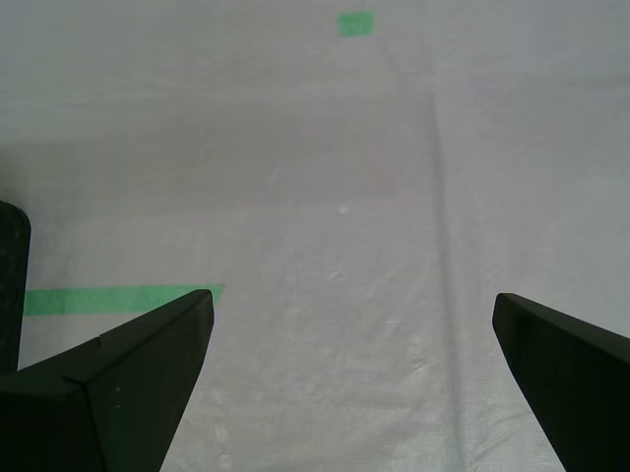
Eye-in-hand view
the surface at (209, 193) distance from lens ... 0.286 m.
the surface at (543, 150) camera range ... 0.281 m.
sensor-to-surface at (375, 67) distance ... 0.295 m.
